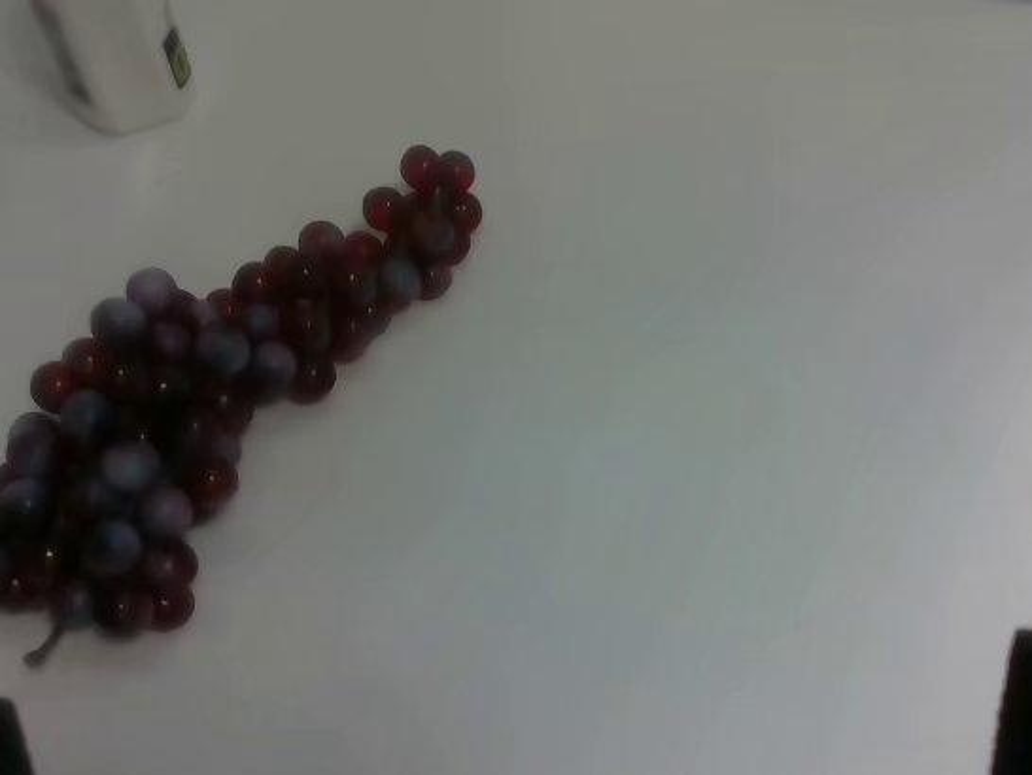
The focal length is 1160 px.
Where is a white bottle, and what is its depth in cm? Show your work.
Position in the image: (120, 48)
Endpoints: (62, 75), (177, 33)
Size in the image = √((177 - 62)² + (75 - 33)²) = 122 px
True size ≈ 5.3 cm
Depth = focal length × true size / size in the image = 1160 × 5.3 / 122 = 50.4 cm
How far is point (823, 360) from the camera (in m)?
0.469
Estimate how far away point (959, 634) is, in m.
0.398
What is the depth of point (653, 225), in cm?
51.2
